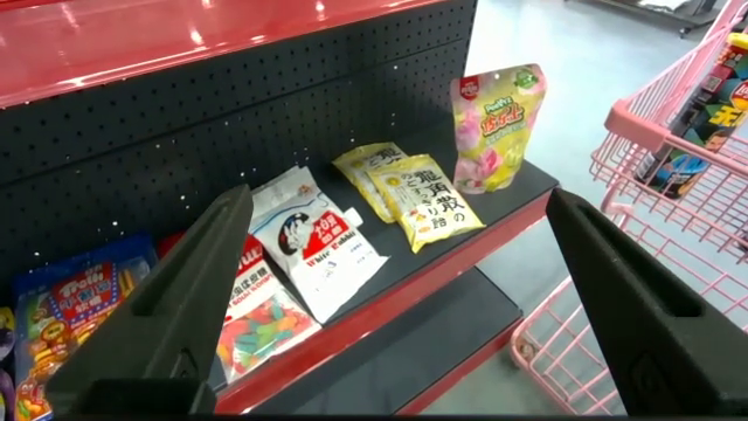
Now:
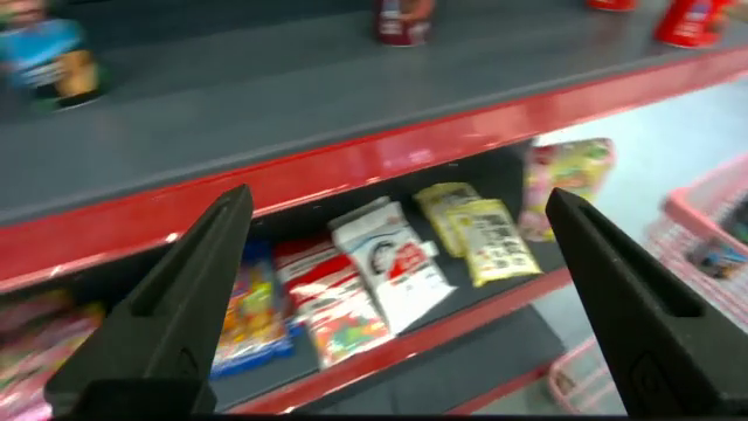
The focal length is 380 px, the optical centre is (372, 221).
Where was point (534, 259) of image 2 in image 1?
[475, 212]
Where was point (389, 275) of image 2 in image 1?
[305, 253]
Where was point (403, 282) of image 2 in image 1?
[323, 259]
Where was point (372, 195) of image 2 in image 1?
[280, 167]
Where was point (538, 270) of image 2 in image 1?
[480, 224]
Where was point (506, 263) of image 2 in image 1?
[444, 221]
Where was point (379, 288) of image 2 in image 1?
[293, 270]
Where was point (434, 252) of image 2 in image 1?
[358, 219]
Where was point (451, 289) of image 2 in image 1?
[382, 260]
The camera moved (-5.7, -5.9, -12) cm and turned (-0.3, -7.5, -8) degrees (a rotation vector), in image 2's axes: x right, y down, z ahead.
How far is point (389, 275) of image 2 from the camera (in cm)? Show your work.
In image 1: (305, 253)
Lens distortion: small
Without the rotation = (305, 253) rotated by (0.3, 7.5, 8) degrees = (352, 244)
Parallax in x = 352 - 389 = -37 px
Pixels from centre = 352 - 372 = -20 px
Depth = (focal length × move right - pixels from centre × move ahead) / parallax = (380 × (-5.7) - (-20) × (-12)) / (-37) = (-2166 - 240) / (-37) = -2406 / (-37) = 65.0 cm
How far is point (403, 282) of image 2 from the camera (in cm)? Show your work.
In image 1: (323, 259)
Lens distortion: small
Without the rotation = (323, 259) rotated by (0.3, 7.5, 8) degrees = (368, 253)
Parallax in x = 368 - 403 = -35 px
Pixels from centre = 368 - 372 = -4 px
Depth = (focal length × move right - pixels from centre × move ahead) / parallax = (380 × (-5.7) - (-4) × (-12)) / (-35) = (-2166 - 48) / (-35) = -2214 / (-35) = 63.3 cm
